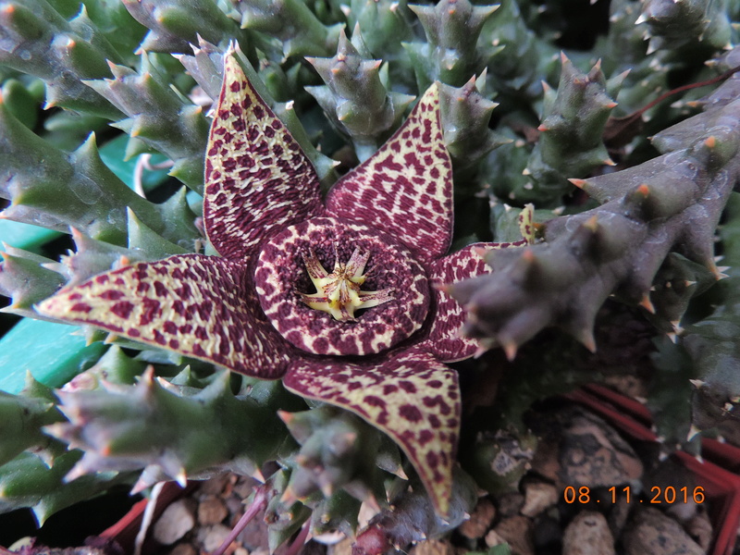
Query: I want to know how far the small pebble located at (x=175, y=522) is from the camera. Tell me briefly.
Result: 13 centimetres from the camera.
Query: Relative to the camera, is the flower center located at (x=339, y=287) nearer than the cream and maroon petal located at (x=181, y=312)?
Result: No.
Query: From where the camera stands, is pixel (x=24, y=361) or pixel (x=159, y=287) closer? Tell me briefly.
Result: That's pixel (x=159, y=287).
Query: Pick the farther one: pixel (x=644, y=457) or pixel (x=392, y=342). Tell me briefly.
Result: Pixel (x=644, y=457) is the more distant one.
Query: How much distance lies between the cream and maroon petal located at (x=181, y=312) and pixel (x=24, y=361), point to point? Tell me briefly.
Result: The distance is about 5 centimetres.
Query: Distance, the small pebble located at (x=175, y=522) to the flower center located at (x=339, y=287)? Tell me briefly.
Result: They're about 6 centimetres apart.
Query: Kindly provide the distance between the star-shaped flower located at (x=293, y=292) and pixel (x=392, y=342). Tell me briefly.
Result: That's roughly 2 centimetres.
